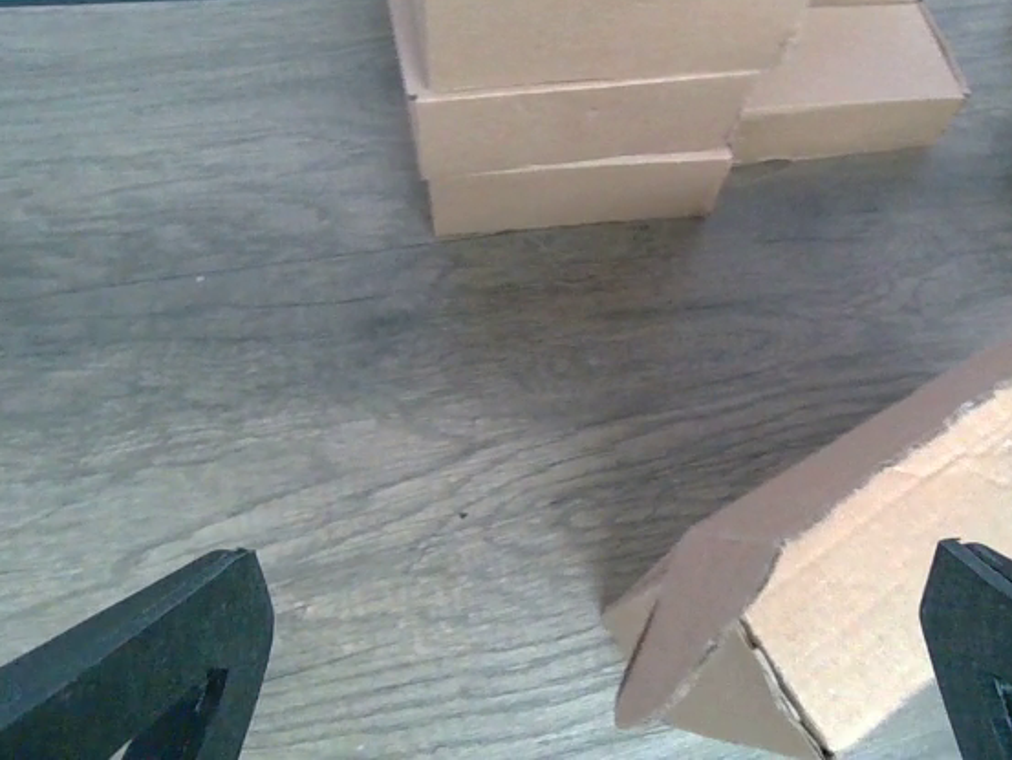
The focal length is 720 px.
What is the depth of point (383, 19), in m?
0.527
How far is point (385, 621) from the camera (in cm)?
35.2
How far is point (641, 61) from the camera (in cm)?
35.1
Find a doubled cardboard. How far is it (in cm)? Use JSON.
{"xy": [645, 187], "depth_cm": 44.6}
